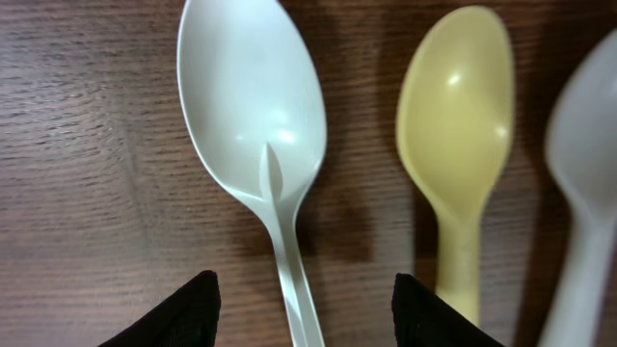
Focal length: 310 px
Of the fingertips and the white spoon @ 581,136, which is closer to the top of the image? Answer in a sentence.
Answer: The white spoon @ 581,136 is nearer the top of the image than the fingertips.
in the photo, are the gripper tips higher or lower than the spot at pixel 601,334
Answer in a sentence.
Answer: The gripper tips are higher in the photo.
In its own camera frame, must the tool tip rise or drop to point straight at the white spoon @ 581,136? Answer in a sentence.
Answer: The answer is up.
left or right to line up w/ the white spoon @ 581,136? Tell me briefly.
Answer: The white spoon @ 581,136? right.
